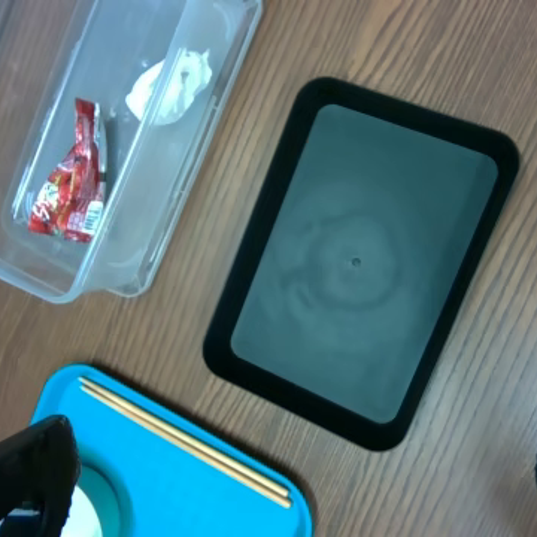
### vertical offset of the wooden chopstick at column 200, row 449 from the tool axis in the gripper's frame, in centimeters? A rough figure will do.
Move the gripper 28 centimeters down.

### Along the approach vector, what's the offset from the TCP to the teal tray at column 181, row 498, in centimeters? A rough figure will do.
About 26 centimeters.

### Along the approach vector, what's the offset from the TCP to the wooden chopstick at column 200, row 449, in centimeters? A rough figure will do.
About 27 centimeters.

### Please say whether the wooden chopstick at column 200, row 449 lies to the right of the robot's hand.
no

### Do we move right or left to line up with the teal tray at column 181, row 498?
I'm going with left.

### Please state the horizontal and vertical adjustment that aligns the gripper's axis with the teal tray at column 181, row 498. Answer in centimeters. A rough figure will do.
Shift 12 centimeters left and 33 centimeters down.

